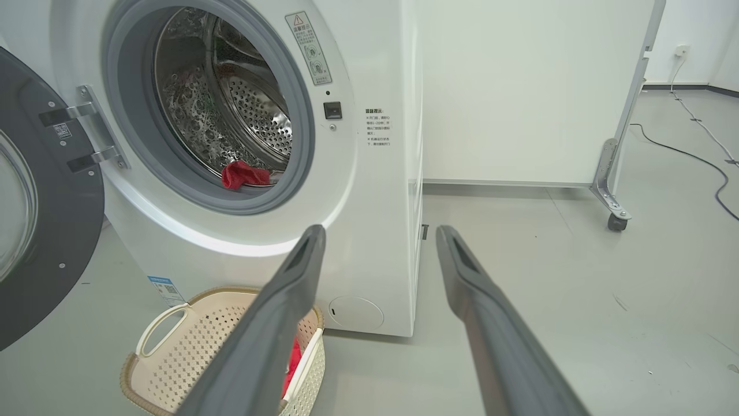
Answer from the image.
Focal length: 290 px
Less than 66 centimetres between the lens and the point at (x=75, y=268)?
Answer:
Yes
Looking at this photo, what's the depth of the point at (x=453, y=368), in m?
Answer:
0.524
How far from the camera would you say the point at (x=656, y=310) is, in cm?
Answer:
56.9
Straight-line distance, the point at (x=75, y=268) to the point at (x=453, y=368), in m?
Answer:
0.650
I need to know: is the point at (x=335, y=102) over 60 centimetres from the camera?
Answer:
No
